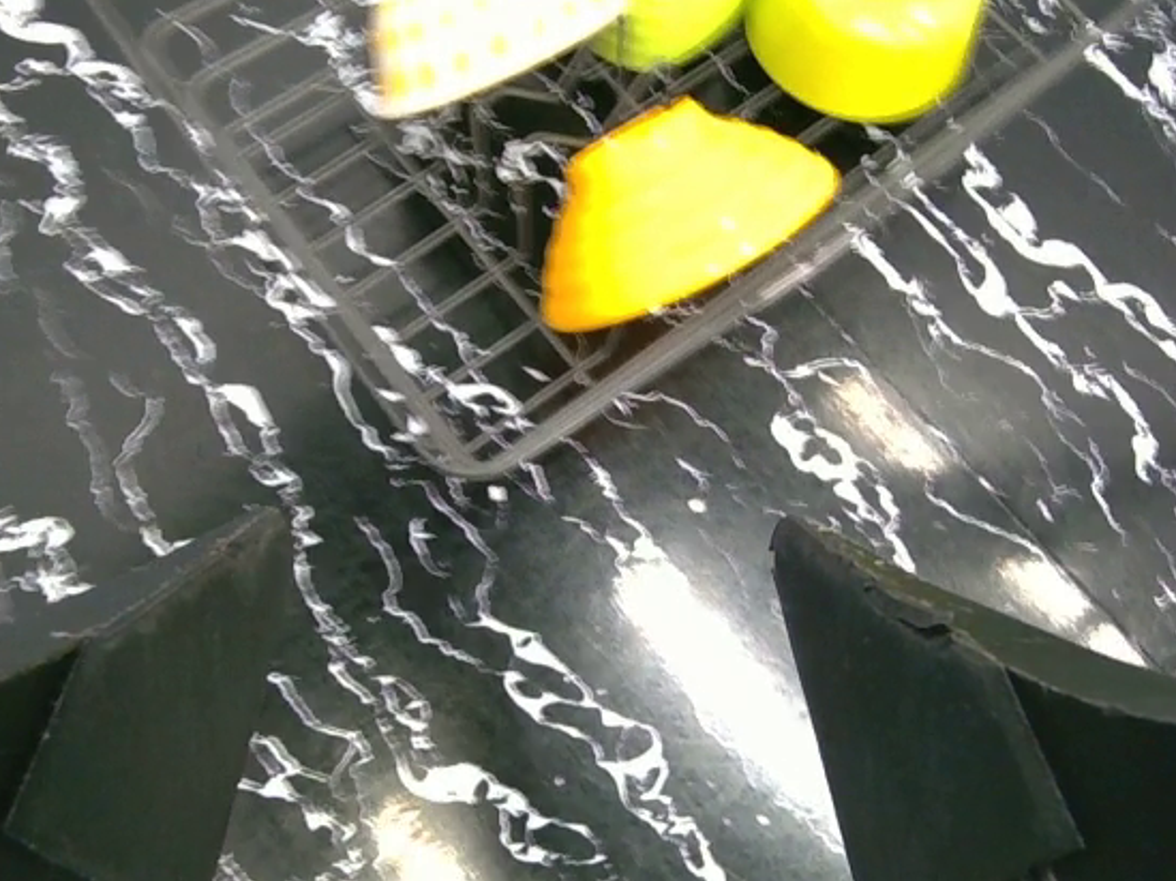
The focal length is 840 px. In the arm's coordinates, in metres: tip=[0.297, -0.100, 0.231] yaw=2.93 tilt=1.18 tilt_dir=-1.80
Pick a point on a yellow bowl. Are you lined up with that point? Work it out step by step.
Yellow bowl: pixel (864, 20)
Where the gripper would land if it went straight down: (518, 631)
Gap right in the image ≈ 0.152 m
Gap up in the image ≈ 0.266 m
Image right, in the arm's axes = (cos(yaw), sin(yaw)) = (cos(2.93), sin(2.93)) = (-0.978, 0.210)
Image up, in the arm's axes = (-sin(yaw), cos(yaw)) = (-0.210, -0.978)
Move = gap right * image right + gap up * image up = 0.152 * (-0.978, 0.210) + 0.266 * (-0.210, -0.978) = (-0.205, -0.228) m
Target = tip + move = (0.297, -0.100) + (-0.205, -0.228) = (0.092, -0.328) m
Length of the move = sqrt((-0.205)^2 + (-0.228)^2) = 0.307 m
Lined up (within 0.02 m)? 0.307 >= 0.02, so no
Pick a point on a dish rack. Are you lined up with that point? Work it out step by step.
Dish rack: pixel (416, 224)
Where the gripper would land if it went straight down: (518, 631)
Gap right in the image ≈ -0.054 m
Gap up in the image ≈ 0.194 m
Image right, in the arm's axes = (cos(yaw), sin(yaw)) = (cos(2.93), sin(2.93)) = (-0.978, 0.210)
Image up, in the arm's axes = (-sin(yaw), cos(yaw)) = (-0.210, -0.978)
Move = gap right * image right + gap up * image up = -0.054 * (-0.978, 0.210) + 0.194 * (-0.210, -0.978) = (0.012, -0.201) m
Target = tip + move = (0.297, -0.100) + (0.012, -0.201) = (0.309, -0.301) m
Length of the move = sqrt(0.012^2 + (-0.201)^2) = 0.201 m
Lined up (within 0.02 m)? 0.201 >= 0.02, so no
